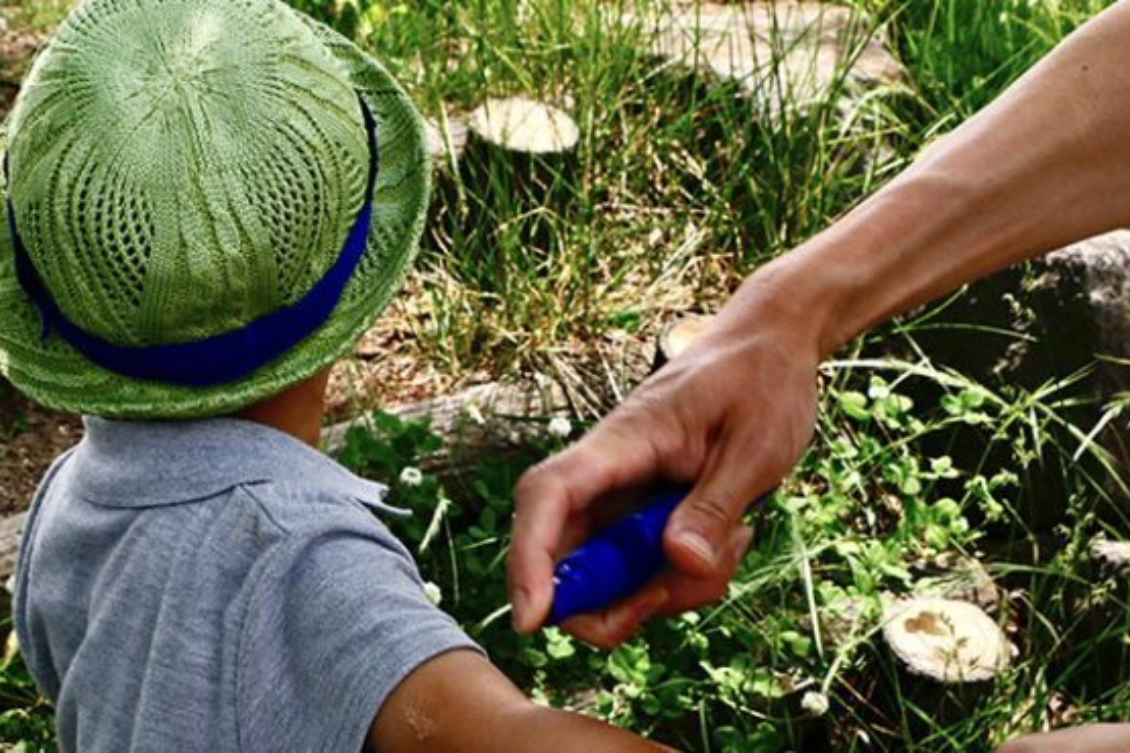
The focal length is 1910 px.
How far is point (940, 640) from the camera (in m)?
2.887
